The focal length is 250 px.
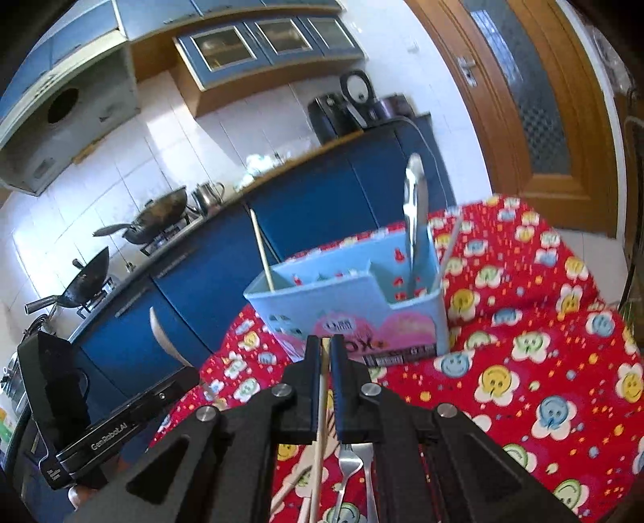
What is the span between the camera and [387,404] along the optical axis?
0.233 ft

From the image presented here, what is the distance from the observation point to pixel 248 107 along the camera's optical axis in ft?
3.606

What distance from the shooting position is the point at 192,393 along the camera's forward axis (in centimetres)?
32.2

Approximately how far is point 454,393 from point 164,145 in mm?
1406

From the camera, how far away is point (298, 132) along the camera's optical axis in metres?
1.287

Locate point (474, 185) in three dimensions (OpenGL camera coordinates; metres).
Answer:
(0.943, 0.584, -1.244)

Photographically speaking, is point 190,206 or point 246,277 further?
point 190,206

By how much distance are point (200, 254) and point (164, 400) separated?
0.631m

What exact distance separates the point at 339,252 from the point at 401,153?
110.2 cm

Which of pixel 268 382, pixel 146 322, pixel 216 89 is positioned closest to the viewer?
pixel 268 382

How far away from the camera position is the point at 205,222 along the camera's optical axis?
26.68 inches

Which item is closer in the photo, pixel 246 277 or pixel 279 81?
pixel 246 277

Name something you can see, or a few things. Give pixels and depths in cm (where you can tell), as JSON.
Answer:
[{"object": "wooden chopstick", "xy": [320, 423]}, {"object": "metal utensil", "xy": [415, 225], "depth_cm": 20.6}]

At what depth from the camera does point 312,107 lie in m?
1.079

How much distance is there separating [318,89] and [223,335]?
5.129 ft

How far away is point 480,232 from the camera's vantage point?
0.323 metres

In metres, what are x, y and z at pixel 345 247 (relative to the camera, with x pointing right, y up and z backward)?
(0.023, 0.033, -0.247)

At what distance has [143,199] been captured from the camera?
922 mm
